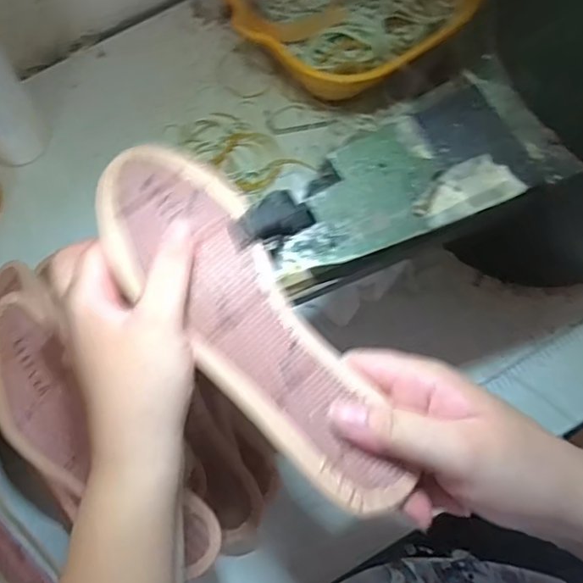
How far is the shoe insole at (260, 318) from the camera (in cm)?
29.7
